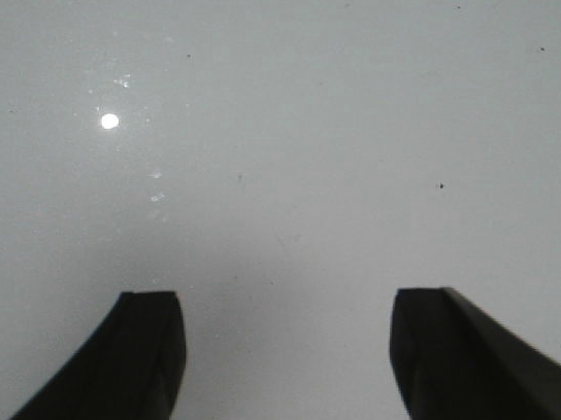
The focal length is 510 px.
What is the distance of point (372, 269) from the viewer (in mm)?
355

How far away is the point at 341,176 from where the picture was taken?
1.242 feet

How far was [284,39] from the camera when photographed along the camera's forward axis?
0.419m

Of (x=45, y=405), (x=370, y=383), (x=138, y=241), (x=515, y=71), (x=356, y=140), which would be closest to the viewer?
(x=45, y=405)

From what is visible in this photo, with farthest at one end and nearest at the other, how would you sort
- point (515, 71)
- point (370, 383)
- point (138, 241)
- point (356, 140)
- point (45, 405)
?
point (515, 71) → point (356, 140) → point (138, 241) → point (370, 383) → point (45, 405)

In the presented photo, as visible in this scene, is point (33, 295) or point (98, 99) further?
point (98, 99)

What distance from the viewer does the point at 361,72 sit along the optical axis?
1.352 ft

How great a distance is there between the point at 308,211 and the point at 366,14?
0.189 metres

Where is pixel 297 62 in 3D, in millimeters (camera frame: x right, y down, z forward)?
(14, -121, 412)

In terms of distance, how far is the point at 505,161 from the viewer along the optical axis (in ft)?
1.280

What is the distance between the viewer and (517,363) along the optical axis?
0.268 ft

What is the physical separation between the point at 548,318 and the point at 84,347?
0.339 metres

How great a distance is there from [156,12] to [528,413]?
422mm

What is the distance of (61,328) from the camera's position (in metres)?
0.330

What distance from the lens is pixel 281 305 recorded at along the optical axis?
1.125ft

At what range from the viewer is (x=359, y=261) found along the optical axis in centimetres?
35.6

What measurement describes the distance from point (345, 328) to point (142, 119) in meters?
0.214

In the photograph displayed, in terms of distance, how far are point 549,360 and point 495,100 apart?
36.8cm

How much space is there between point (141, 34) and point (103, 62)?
0.040 meters

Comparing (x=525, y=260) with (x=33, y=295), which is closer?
(x=33, y=295)

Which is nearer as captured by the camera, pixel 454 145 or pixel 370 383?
pixel 370 383

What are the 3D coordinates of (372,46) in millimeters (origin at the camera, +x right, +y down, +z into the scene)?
(77, -137, 422)

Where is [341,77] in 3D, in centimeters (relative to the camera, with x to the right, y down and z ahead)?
(5.0, -10.8, 40.9)
